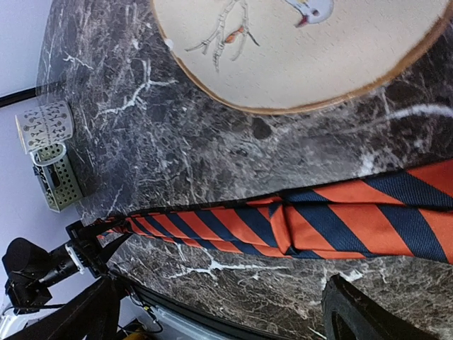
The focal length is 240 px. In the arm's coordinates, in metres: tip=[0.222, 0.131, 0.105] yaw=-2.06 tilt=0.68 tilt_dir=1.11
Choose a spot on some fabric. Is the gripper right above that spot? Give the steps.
Fabric: pixel (393, 214)
Going straight down, the gripper lands at: (306, 197)
Offset right in the picture ≈ 0.060 m
Offset up in the picture ≈ 0.011 m (measured in the arm's xy plane; from this camera angle, the point appears below the landing spot)
Picture right, in the arm's axes = (cos(yaw), sin(yaw)) = (cos(-2.06), sin(-2.06)) = (-0.470, -0.883)
Picture up, in the arm's axes = (-sin(yaw), cos(yaw)) = (0.883, -0.470)
Move = offset right · picture right + offset up · picture up = 0.060 · (-0.470, -0.883) + 0.011 · (0.883, -0.470) = (-0.018, -0.058) m
Goal = tip + move = (0.222, 0.131) + (-0.018, -0.058) = (0.204, 0.073) m
Length of the move = √((-0.018)² + (-0.058)²) = 0.061 m
Lined up (within 0.02 m)? 0.061 ≥ 0.02, so no
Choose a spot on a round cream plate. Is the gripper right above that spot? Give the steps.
Round cream plate: pixel (267, 57)
Going straight down, the gripper lands at: (306, 197)
Offset right in the picture ≈ -0.034 m
Offset up in the picture ≈ 0.089 m
Picture right, in the arm's axes = (cos(yaw), sin(yaw)) = (cos(-2.06), sin(-2.06)) = (-0.470, -0.883)
Picture up, in the arm's axes = (-sin(yaw), cos(yaw)) = (0.883, -0.470)
Move = offset right · picture right + offset up · picture up = -0.034 · (-0.470, -0.883) + 0.089 · (0.883, -0.470) = (0.095, -0.012) m
Goal = tip + move = (0.222, 0.131) + (0.095, -0.012) = (0.317, 0.119) m
Length of the move = √(0.095² + (-0.012)²) = 0.096 m
Lined up (within 0.02 m)? 0.096 ≥ 0.02, so no
